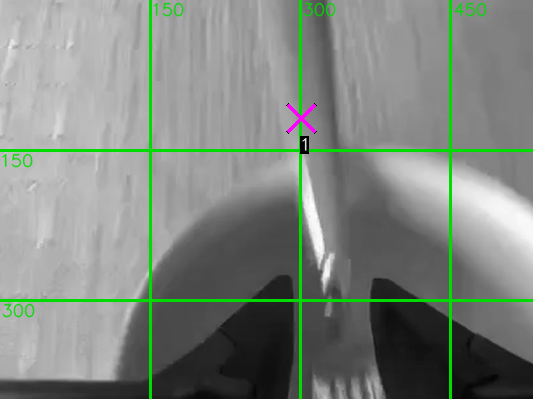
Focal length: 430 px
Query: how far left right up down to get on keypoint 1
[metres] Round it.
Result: 0.01 m to the left and 0.04 m up.
